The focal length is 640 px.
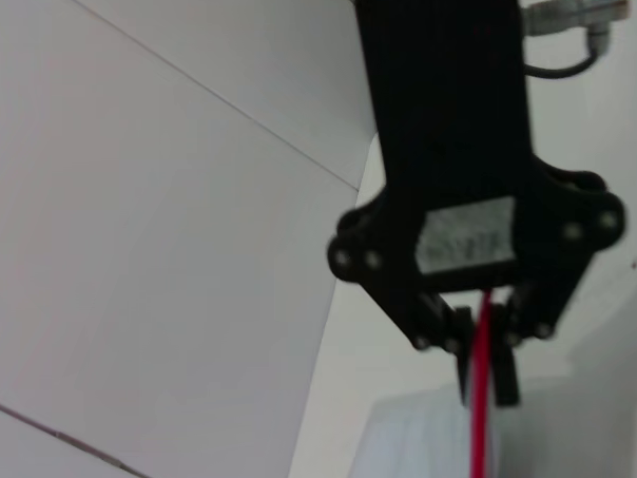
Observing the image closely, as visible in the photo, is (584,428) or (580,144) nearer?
(584,428)

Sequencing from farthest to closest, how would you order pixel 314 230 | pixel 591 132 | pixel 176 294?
pixel 314 230
pixel 176 294
pixel 591 132

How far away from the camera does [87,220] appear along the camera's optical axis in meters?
0.461

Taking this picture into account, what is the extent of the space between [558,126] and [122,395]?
328 mm

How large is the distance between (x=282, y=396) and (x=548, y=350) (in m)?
0.226

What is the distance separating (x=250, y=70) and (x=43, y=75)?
0.766ft

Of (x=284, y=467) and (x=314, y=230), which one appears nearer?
(x=284, y=467)

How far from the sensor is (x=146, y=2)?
63.9 cm

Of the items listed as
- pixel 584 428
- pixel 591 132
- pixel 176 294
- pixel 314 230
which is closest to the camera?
pixel 584 428

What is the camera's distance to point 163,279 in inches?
18.67

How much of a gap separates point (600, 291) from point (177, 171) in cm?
35.2

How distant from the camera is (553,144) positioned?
1.355ft

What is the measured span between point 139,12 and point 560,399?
20.68 inches

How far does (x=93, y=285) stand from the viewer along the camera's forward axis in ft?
1.433

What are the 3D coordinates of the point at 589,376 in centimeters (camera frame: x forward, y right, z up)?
(28.9, 12.0, -6.1)

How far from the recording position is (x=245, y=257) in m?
0.534

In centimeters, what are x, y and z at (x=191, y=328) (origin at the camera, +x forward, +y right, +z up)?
(46.6, -9.2, -6.5)

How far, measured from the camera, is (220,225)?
537mm

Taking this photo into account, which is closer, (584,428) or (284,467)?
(584,428)

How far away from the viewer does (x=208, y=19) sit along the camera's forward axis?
688 mm

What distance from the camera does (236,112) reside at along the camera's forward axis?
636 millimetres

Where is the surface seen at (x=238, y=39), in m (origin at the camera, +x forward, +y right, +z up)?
(0.704, -0.087, 0.218)

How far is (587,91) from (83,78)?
387 mm
